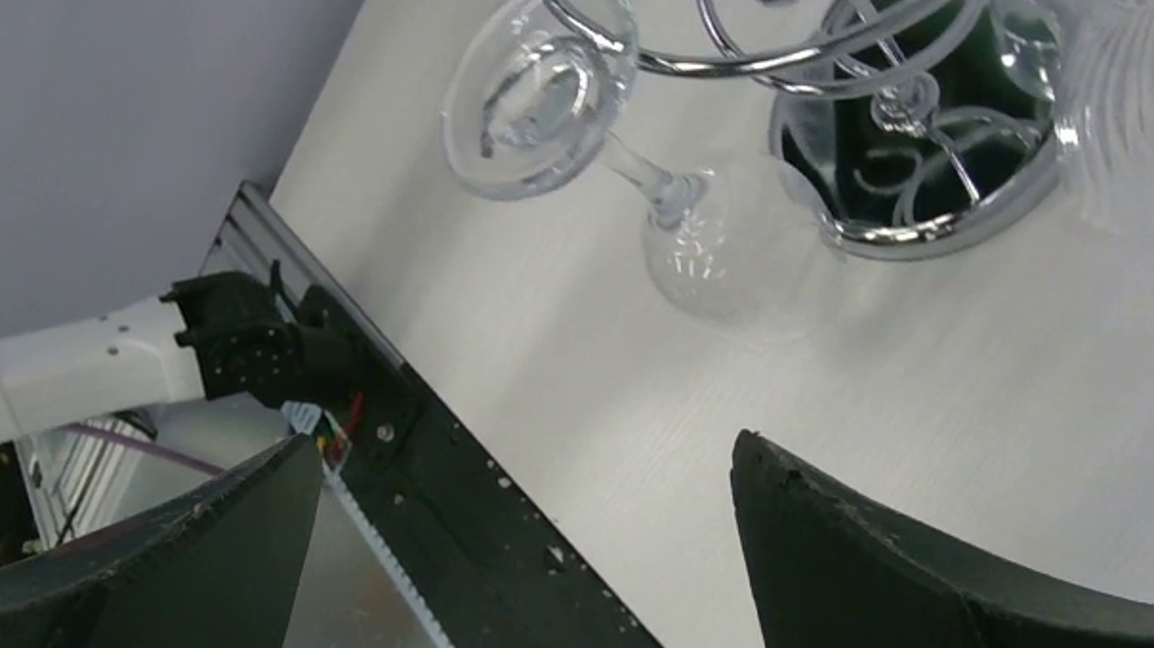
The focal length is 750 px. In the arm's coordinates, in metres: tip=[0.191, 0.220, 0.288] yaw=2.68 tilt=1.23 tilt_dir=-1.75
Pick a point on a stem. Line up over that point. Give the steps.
Stem: pixel (668, 191)
Going straight down, the gripper lands at: (884, 508)
Error right in the image ≈ -0.020 m
Error up in the image ≈ 0.105 m
Image right, in the arm's axes = (cos(yaw), sin(yaw)) = (cos(2.68), sin(2.68)) = (-0.895, 0.445)
Image up, in the arm's axes = (-sin(yaw), cos(yaw)) = (-0.445, -0.895)
Move = error right × image right + error up × image up = -0.020 × (-0.895, 0.445) + 0.105 × (-0.445, -0.895) = (-0.029, -0.103) m
New position = tip + move = (0.191, 0.220) + (-0.029, -0.103) = (0.162, 0.117) m
Length of the move = √((-0.029)² + (-0.103)²) = 0.107 m
Already lined up (within 0.02 m)? 0.107 ≥ 0.02, so no
